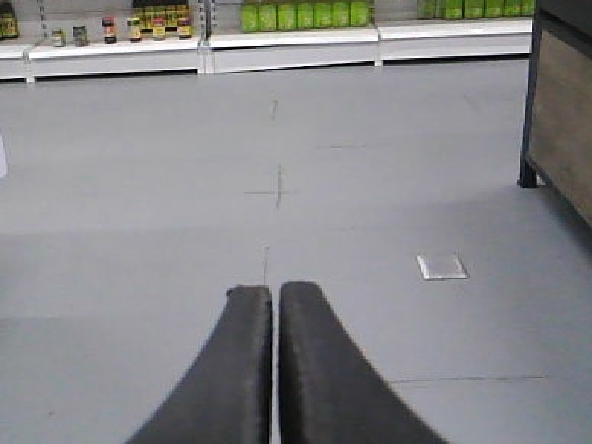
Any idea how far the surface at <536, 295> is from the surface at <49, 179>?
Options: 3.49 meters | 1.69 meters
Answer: 1.69 meters
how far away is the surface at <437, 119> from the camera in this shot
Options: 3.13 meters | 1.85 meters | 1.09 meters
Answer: 3.13 meters
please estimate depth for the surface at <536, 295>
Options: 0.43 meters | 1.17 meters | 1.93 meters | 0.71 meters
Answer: 1.93 meters
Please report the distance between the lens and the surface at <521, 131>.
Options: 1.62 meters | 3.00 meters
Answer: 3.00 meters
